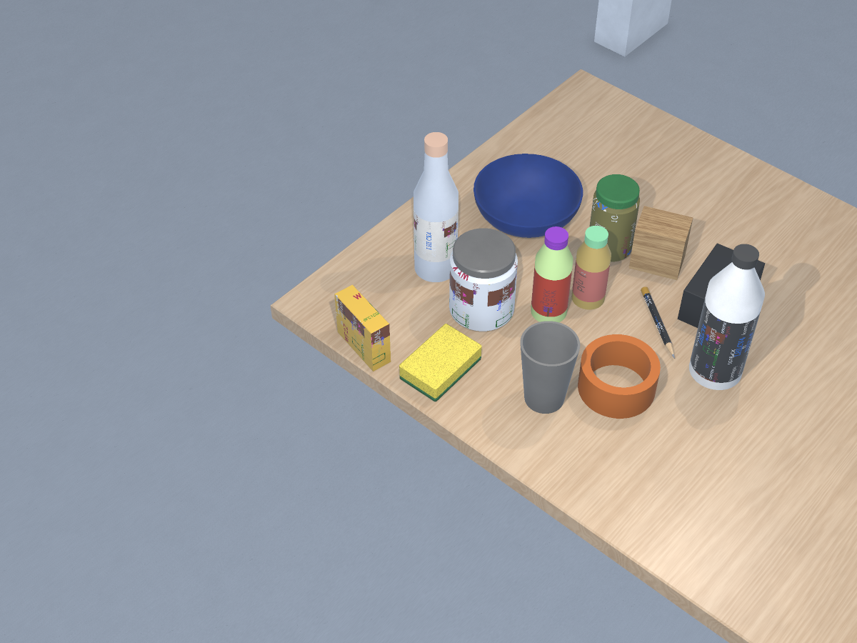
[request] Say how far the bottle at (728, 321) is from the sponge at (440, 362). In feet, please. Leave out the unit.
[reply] 1.2
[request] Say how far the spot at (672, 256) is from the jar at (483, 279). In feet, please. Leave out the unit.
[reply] 0.9
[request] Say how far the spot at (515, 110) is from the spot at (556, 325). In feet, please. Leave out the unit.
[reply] 5.8
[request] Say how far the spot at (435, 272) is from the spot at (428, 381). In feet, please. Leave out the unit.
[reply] 0.7
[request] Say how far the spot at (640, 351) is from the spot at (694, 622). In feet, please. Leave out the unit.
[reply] 2.8
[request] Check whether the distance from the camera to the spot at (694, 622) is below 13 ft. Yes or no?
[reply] yes
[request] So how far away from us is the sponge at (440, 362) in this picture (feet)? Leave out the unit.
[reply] 5.3
